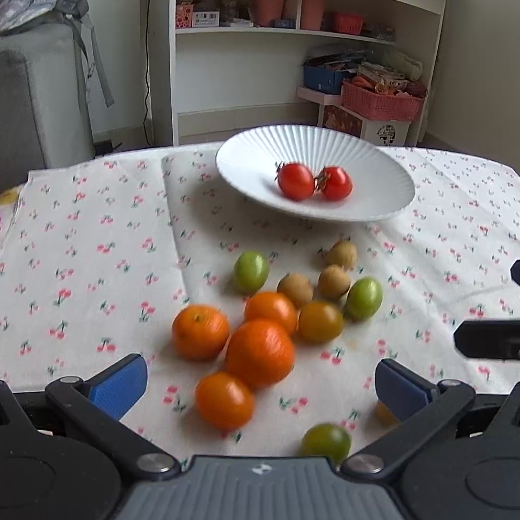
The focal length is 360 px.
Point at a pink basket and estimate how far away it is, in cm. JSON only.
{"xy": [369, 104], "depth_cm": 111.7}
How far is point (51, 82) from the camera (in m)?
0.40
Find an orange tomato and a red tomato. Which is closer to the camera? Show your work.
Orange tomato: at (268, 305), depth ≈ 23.8 cm
Red tomato: at (294, 178), depth ≈ 34.5 cm
Depths: 23.8 < 34.5
Answer: orange tomato
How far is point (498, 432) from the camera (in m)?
0.06
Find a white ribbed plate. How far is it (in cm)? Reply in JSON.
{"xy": [249, 158], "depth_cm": 38.1}
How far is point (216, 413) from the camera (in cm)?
18.6
